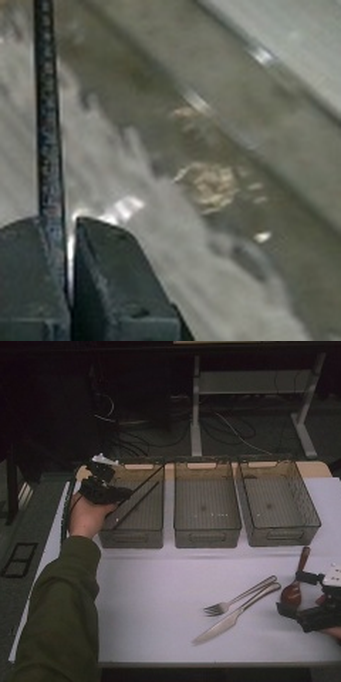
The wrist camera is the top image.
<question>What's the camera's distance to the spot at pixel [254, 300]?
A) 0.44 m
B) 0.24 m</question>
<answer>B) 0.24 m</answer>
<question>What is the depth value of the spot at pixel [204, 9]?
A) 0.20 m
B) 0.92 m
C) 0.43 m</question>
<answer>A) 0.20 m</answer>
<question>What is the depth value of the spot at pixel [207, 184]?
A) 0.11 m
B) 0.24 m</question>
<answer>B) 0.24 m</answer>
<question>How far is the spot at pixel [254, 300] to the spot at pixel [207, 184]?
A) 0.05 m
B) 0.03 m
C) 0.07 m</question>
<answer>A) 0.05 m</answer>
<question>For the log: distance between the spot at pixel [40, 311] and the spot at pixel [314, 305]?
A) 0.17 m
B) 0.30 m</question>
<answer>A) 0.17 m</answer>
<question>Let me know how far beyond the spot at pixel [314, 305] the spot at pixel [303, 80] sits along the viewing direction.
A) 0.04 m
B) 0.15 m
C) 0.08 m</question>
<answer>C) 0.08 m</answer>
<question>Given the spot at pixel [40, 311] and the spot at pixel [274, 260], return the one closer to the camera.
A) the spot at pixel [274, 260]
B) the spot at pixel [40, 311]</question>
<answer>B) the spot at pixel [40, 311]</answer>
